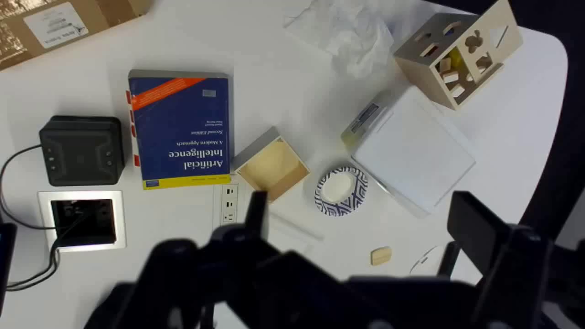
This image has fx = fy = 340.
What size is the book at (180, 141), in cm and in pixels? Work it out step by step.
True size ≈ 24.7 cm
Edge pixels: (177, 72), (182, 186)
Apparent size = √((182 - 177)² + (186 - 72)²) = 114 px
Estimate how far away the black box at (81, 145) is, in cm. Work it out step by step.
True size ≈ 13.3 cm
Edge pixels: (80, 116), (83, 185)
Apparent size = √((83 - 80)² + (185 - 116)²) = 69 px
Distance from the camera = focal length × true size / apparent size = 340 × 13.3 / 69 = 65.5 cm
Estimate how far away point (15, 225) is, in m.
0.664
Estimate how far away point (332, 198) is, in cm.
93.4
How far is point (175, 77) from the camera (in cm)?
64.9
